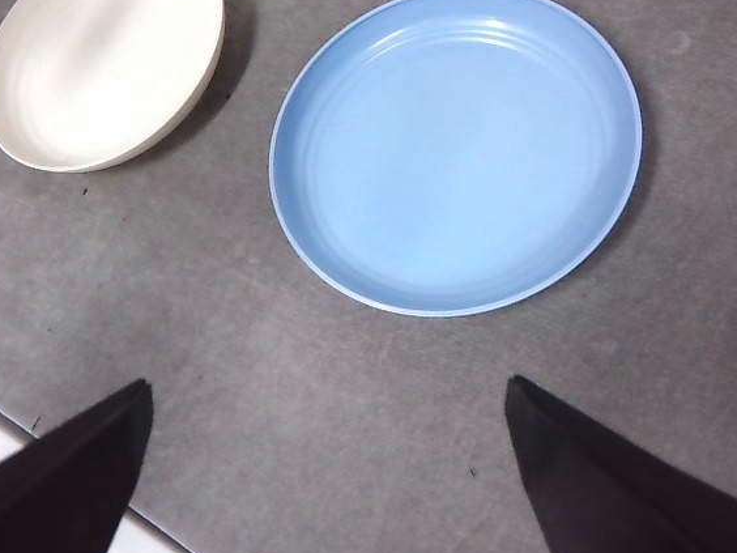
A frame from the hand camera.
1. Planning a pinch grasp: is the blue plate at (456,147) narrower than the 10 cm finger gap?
no
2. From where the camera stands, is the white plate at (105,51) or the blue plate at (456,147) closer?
The nearer one is the blue plate.
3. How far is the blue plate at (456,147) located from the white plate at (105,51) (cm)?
Around 28.1 cm.
